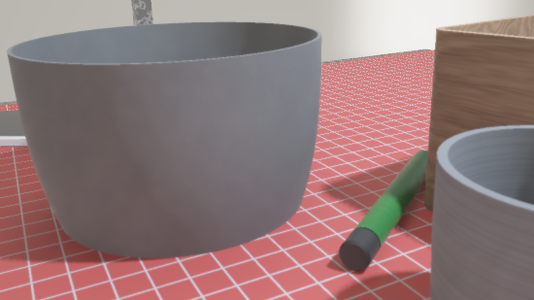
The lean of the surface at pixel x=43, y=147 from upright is 4 deg.
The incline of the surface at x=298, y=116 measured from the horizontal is 87 deg.
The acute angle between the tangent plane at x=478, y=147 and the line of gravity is 0 deg.
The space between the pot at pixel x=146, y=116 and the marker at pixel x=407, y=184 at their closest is 3 cm.
